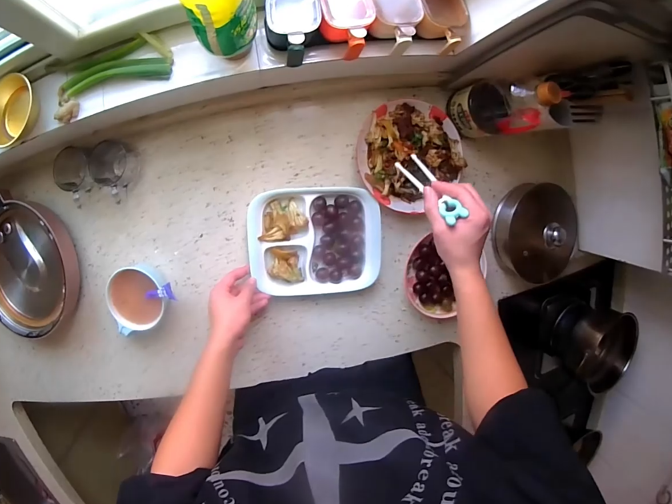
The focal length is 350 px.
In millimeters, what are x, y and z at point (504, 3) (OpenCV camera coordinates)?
(213, -303, 318)

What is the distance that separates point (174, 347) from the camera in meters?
0.621

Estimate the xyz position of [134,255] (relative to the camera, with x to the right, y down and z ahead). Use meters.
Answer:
(-0.375, 0.009, 0.584)

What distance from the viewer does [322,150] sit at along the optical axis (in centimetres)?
61.4

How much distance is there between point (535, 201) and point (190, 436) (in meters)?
0.712

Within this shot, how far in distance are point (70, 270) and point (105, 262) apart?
0.258 ft

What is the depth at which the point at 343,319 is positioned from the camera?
2.219 ft

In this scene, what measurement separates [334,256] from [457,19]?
447 millimetres

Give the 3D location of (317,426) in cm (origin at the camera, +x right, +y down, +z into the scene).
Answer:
(-2.1, 21.3, 39.4)

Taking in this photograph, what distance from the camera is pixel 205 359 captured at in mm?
463

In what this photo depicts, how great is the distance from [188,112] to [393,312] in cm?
53.0

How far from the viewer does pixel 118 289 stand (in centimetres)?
54.0

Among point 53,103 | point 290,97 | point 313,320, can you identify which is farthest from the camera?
point 313,320

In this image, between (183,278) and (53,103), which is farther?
(183,278)

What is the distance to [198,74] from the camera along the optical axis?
0.416 m

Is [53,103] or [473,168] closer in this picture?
[53,103]

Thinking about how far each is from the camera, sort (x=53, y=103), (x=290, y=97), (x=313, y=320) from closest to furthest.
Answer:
(x=53, y=103) → (x=290, y=97) → (x=313, y=320)

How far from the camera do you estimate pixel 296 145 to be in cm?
60.4

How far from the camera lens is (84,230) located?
562 mm

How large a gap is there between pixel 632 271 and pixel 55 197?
4.641ft

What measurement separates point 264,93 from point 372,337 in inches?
19.63

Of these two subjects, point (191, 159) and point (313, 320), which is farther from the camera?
point (313, 320)

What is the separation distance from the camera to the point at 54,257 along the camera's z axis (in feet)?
1.784
